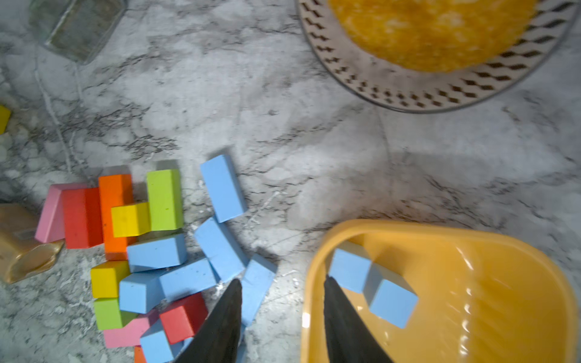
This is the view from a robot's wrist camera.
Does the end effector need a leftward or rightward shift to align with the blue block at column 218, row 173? Measured against the claw, the blue block at column 218, row 173 lies left.
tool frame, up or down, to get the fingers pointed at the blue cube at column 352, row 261 In the tool frame, pointing straight at the blue cube at column 352, row 261 requires the gripper to move down.
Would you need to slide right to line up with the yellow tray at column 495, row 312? Yes.
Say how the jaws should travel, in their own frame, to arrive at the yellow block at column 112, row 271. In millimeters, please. Using the gripper's own axes, the move from the fingertips to the yellow block at column 112, row 271 is 180mm left, 90mm down and 84mm forward.
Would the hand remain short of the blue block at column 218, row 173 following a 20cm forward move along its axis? No.
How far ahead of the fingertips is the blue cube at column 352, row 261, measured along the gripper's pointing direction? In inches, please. Counting only the direction the gripper points, the blue cube at column 352, row 261 is ahead of the jaw tips by 2.4in.
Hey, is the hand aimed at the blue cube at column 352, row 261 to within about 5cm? No.
